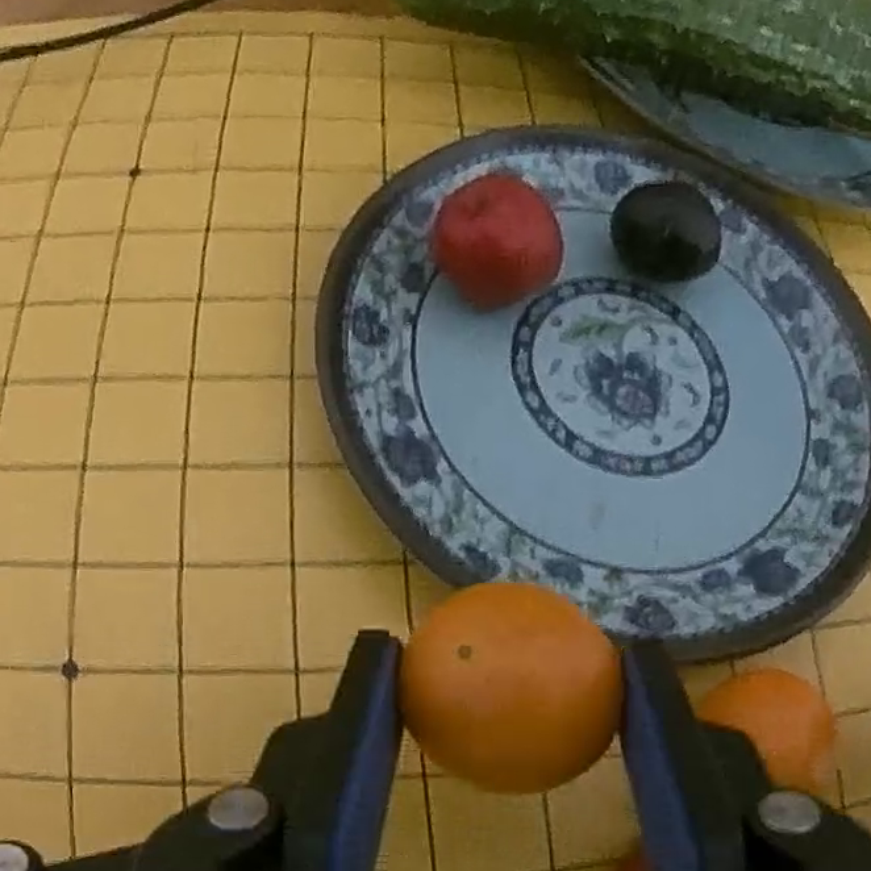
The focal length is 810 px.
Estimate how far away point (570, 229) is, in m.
0.213
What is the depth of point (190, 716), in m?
0.144
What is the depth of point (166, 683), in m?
0.145
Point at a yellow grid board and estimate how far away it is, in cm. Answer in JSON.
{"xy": [50, 445], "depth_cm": 16.1}
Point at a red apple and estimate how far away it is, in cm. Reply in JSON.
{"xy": [496, 230], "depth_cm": 17.3}
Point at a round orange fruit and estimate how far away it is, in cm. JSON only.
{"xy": [511, 688], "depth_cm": 10.5}
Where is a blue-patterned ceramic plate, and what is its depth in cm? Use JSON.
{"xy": [686, 457], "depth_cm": 18.9}
